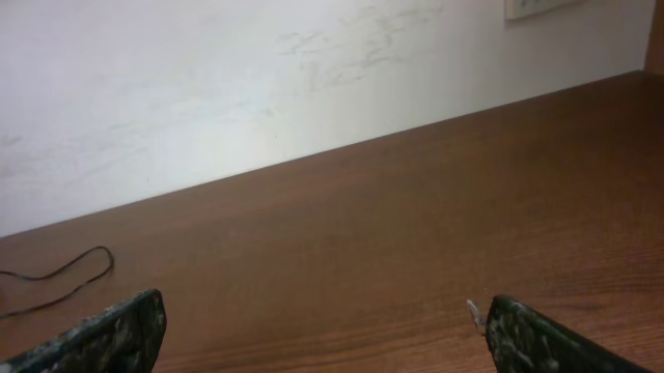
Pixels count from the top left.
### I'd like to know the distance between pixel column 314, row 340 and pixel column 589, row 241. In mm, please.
Around 262 millimeters

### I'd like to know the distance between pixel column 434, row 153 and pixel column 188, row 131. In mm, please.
Around 425 millimeters

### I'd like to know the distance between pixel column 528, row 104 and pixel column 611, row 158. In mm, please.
Around 216 millimeters

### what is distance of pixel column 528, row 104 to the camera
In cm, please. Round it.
Around 58 centimeters

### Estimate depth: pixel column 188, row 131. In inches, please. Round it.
Around 24 inches

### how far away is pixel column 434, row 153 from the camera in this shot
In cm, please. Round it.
Around 52 centimeters

